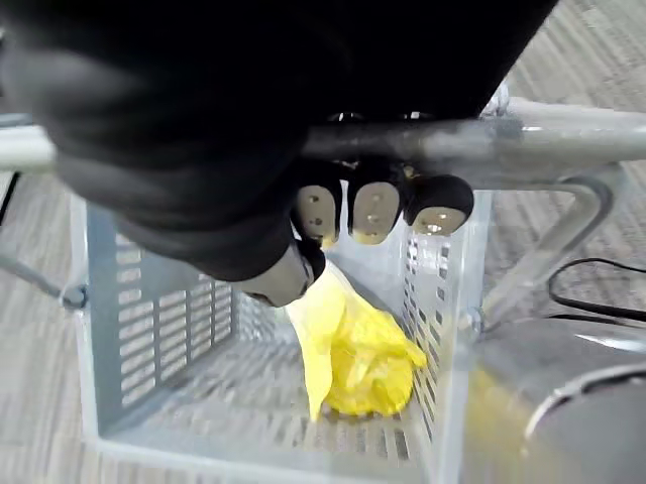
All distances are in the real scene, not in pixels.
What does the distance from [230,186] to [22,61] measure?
0.088ft

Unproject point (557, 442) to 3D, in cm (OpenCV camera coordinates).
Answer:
(11.0, 8.6, 13.7)

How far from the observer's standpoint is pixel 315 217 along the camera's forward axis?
79 millimetres

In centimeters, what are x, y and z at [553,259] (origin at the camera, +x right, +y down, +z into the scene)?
(7.6, 0.2, 9.8)

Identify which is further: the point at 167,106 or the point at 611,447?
the point at 611,447

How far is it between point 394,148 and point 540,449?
0.583 feet

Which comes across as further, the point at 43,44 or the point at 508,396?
the point at 508,396

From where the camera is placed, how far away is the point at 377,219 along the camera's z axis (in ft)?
0.25

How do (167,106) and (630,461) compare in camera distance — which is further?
(630,461)

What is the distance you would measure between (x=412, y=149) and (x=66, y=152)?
62 millimetres

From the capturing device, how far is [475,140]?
6.1cm

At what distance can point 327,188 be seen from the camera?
71 mm

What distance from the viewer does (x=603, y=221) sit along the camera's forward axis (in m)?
0.08

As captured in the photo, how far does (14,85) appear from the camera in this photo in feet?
0.12

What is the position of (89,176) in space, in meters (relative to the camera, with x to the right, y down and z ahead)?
(-0.035, -0.012, 0.047)

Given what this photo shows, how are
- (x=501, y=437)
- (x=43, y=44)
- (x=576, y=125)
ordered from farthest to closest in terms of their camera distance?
1. (x=501, y=437)
2. (x=576, y=125)
3. (x=43, y=44)

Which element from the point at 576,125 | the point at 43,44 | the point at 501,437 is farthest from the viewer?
the point at 501,437

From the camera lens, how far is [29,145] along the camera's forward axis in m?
0.08

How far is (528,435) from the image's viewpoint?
15.5cm

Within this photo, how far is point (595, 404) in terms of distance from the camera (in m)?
0.14

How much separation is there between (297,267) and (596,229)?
80mm

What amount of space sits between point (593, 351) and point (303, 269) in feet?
0.59
